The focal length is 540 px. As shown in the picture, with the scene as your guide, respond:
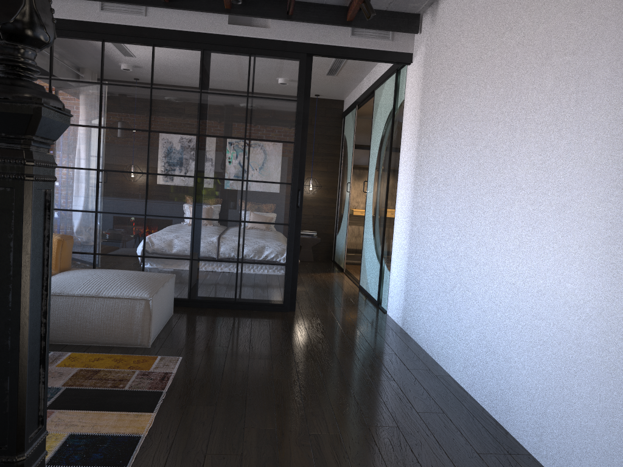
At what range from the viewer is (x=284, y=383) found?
10.3 feet

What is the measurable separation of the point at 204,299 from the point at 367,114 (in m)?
4.86

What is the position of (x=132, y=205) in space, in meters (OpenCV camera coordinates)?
(-1.60, -0.28, 4.83)

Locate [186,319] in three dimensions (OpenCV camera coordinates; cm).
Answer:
(-104, 69, 448)

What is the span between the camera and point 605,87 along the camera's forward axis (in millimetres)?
2086

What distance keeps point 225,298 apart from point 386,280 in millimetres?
1642

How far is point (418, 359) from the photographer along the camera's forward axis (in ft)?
12.5

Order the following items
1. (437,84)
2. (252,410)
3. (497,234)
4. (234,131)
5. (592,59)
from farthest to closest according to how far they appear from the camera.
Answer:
(234,131) > (437,84) > (497,234) > (252,410) > (592,59)

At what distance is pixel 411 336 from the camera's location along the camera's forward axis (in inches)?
174

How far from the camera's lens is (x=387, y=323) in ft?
15.9

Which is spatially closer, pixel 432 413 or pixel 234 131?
pixel 432 413

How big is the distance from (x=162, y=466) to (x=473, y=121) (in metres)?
2.62

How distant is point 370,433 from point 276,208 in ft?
9.00

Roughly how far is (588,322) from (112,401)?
2203 millimetres

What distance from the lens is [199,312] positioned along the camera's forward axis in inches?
188

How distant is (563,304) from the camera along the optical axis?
2.28 metres

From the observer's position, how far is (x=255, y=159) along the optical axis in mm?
4893

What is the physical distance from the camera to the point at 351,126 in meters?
8.10

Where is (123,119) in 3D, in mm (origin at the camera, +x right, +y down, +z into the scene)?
(-1656, -1037, 4760)

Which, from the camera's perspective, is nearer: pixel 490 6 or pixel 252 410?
pixel 252 410

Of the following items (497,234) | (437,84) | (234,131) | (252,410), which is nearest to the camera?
(252,410)

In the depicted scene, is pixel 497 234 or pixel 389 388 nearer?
pixel 497 234

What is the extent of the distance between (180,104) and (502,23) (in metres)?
2.83
